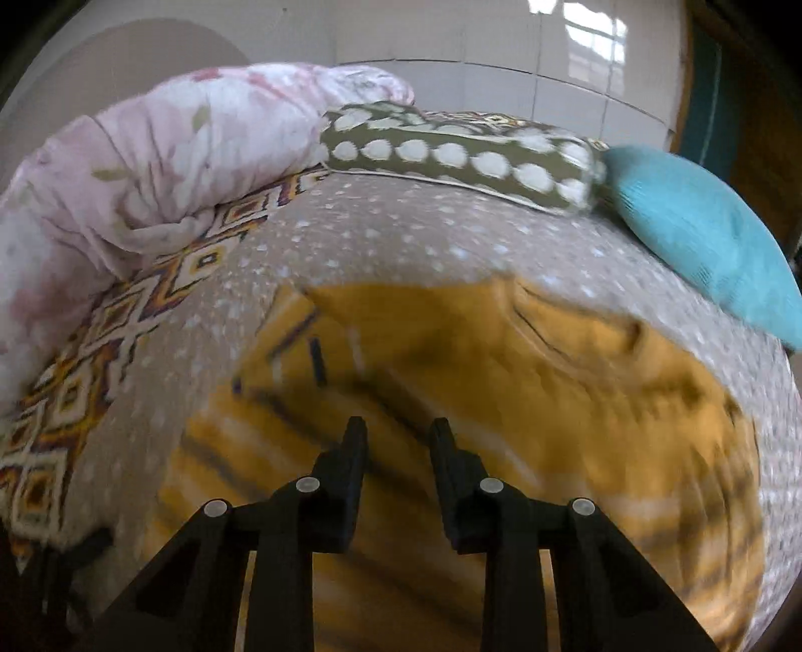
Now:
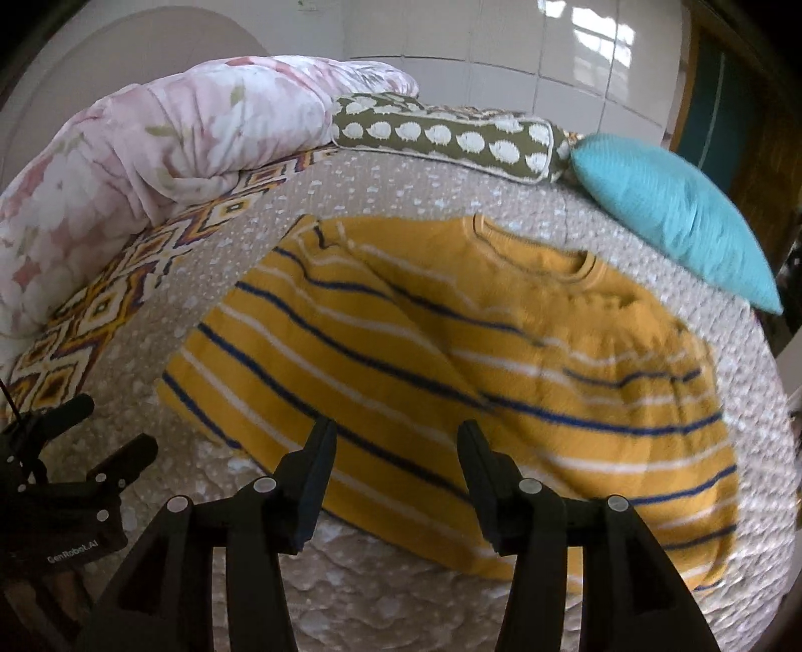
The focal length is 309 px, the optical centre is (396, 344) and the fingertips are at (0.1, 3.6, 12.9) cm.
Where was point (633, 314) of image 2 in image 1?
[699, 418]
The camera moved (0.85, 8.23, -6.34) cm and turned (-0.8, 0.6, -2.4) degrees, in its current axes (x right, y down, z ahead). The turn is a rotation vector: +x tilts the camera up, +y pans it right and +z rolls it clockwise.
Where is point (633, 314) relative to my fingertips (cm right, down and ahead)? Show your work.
Same point in image 1: (699, 418)
Lens distortion: too large to triangulate
Depth ≈ 20.0 cm
Right of the camera ≈ 19.8 cm
Down from the camera ≈ -2.5 cm
Offset = (right, down, depth) - fingertips = (19.8, -2.5, 20.0) - (0.1, 3.6, 12.9) = (19.7, -6.1, 7.1) cm
Is that point where the fingertips would close? no
